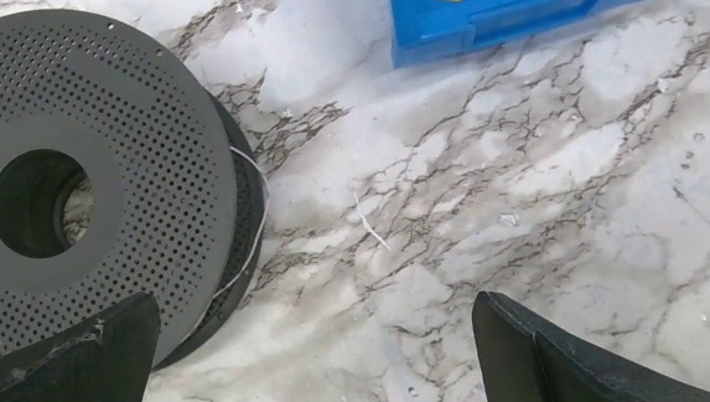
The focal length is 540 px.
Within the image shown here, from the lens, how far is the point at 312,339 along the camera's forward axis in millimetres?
313

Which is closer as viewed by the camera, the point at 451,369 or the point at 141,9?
the point at 451,369

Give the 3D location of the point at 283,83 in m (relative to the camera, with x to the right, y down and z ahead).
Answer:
(-0.045, -0.072, 0.336)

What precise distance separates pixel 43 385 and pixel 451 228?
0.844 feet

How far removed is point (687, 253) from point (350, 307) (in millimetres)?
198

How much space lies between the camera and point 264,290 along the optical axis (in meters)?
0.319

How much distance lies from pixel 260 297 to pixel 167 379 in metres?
0.075

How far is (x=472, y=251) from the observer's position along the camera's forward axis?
0.317m

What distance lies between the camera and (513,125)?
0.326 meters

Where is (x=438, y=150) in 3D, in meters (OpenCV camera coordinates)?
(0.050, -0.030, 0.326)

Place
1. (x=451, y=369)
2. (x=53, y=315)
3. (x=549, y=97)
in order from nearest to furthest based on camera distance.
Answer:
(x=53, y=315)
(x=451, y=369)
(x=549, y=97)

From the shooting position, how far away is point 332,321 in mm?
314

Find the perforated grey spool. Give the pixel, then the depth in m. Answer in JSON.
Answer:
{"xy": [50, 181], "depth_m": 0.311}

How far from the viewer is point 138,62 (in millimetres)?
269

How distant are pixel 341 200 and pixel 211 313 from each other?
101 mm

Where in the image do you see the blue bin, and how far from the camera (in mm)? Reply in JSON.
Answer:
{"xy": [544, 1], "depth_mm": 284}

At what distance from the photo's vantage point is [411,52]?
29.0 cm

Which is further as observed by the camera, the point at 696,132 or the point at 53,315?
the point at 696,132

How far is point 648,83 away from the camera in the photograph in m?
0.327
